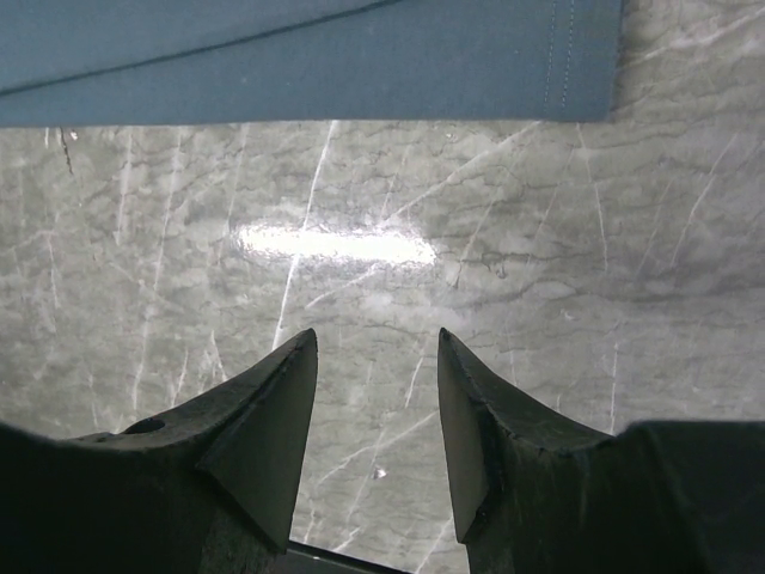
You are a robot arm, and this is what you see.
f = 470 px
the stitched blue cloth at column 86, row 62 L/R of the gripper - Left
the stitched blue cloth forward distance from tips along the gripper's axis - 6 in
